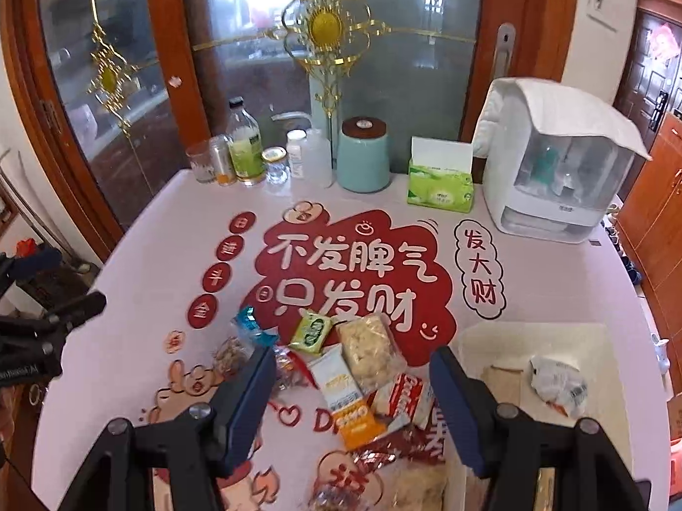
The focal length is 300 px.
If the camera turned away from the crumpled wrapper by mistake, from which edge of the view would the crumpled wrapper leave, left or right?
A) left
B) right
B
After rotating the photo 90 degrees counterclockwise, is the pale cracker pack lower or higher than the crumpled wrapper?
A) lower
B) higher
A
A time-of-flight sensor at the camera times light round trips. Which gives the longer round trip: the white-and-orange packet at (347,396) or the teal canister?
A) the white-and-orange packet
B) the teal canister
B
In image coordinates where y increases downward, which object has the bigger y value: the green packet at (310,332) or the teal canister?
A) the green packet
B) the teal canister
A
